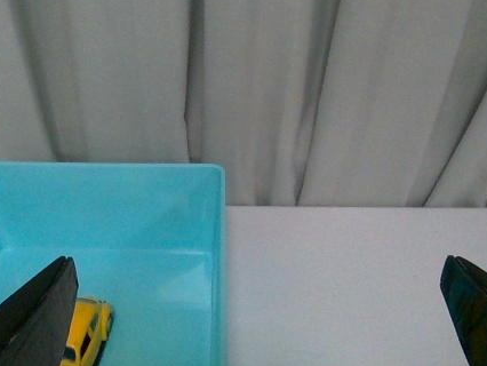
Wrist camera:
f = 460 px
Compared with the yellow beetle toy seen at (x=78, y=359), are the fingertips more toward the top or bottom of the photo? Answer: Top
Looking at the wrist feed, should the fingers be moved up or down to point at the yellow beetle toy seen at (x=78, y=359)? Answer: Down
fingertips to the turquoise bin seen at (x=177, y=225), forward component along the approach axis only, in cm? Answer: About 29.2 centimeters
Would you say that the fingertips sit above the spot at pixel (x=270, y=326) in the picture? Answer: Yes
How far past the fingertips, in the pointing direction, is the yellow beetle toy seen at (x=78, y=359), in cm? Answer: About 13.9 centimeters
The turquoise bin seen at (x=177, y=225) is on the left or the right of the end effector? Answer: Left
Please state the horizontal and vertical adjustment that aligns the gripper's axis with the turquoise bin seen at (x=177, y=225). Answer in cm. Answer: Left 4.2 centimeters / down 21.6 centimeters
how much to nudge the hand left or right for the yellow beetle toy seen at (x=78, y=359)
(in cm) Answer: Left 10.6 centimeters
